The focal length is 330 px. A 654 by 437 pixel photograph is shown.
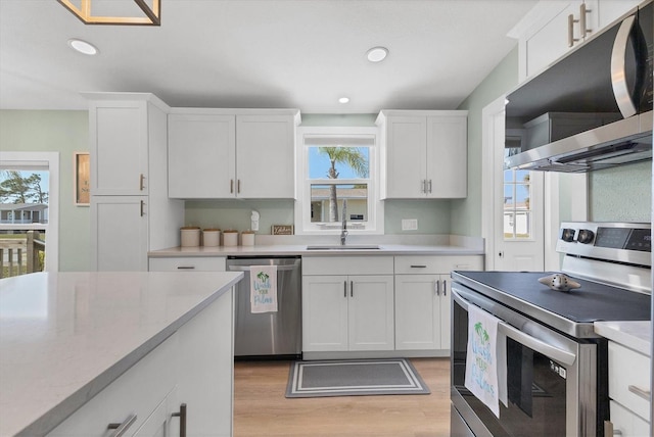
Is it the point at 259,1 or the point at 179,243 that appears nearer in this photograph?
the point at 259,1

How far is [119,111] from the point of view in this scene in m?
2.70

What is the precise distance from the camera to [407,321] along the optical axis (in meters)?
2.72

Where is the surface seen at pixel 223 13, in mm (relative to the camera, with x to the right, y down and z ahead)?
(-667, -1318, 2129)

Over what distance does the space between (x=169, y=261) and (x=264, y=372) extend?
45.8 inches

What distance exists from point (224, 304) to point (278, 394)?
1.23 m

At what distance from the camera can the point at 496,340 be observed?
3.96ft

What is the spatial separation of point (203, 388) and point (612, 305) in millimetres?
1350

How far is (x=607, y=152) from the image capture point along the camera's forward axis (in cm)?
123

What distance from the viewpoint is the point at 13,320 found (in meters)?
0.76

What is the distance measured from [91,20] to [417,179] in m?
2.55

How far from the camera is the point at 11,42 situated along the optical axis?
239cm

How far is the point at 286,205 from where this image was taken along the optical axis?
340 cm

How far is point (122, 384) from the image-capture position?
0.61 metres

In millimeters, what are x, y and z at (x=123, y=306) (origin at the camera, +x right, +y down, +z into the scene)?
(-550, 238, 892)

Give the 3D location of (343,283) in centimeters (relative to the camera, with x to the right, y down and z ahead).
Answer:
(14, 53, 271)

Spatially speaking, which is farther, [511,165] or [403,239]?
[403,239]

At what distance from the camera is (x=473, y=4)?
2061 mm

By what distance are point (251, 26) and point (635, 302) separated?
2.48 metres

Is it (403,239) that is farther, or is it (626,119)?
(403,239)

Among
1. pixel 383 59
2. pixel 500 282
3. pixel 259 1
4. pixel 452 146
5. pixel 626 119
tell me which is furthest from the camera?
pixel 452 146

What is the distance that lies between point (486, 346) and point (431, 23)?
2.05 m

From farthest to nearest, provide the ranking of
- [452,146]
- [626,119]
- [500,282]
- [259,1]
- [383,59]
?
[452,146], [383,59], [259,1], [500,282], [626,119]
